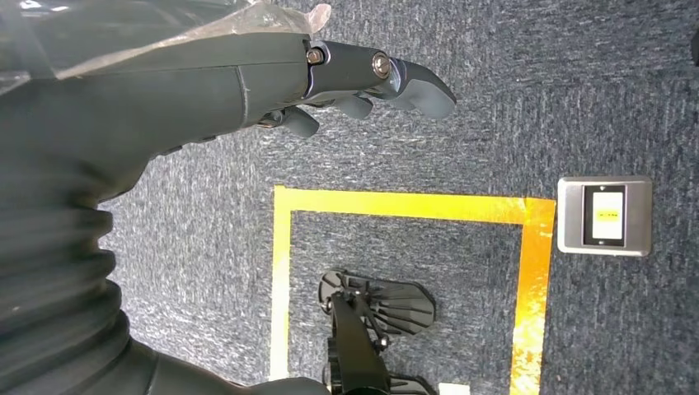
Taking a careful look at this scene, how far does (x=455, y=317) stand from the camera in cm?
61.5

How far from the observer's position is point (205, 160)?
81.3cm

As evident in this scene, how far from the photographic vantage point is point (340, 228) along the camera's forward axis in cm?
69.1

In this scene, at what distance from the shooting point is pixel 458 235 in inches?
23.68

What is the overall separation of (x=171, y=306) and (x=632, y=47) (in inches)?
42.04

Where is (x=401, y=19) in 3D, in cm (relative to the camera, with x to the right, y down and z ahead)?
(8.5, -31.5, 61.1)

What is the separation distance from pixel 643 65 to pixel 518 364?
1.589 feet

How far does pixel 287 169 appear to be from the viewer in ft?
2.39

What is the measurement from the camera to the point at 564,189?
1.734ft

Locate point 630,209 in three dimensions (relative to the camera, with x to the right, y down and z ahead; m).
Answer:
(0.394, 0.012, 0.497)

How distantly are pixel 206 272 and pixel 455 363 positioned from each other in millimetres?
587

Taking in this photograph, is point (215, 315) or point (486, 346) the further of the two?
point (215, 315)

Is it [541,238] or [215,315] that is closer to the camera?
[541,238]

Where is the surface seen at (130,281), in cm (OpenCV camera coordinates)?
(-60.6, 22.2, 96.5)

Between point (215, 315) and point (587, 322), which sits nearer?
point (587, 322)

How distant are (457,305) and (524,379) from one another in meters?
0.16

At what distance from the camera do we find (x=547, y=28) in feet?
1.72

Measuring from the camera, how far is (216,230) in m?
0.82

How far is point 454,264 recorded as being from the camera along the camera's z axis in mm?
608

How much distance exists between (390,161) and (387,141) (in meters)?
0.04

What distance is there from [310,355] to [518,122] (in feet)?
1.98
